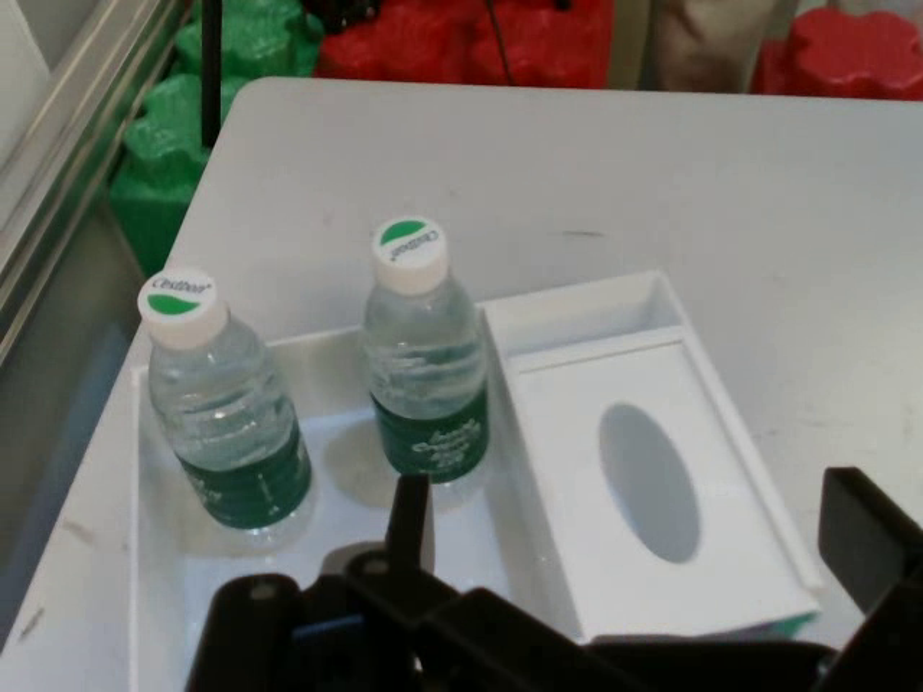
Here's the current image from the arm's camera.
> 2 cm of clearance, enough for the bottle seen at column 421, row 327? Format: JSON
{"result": false}
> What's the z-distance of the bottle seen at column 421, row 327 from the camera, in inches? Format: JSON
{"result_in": 15.2}
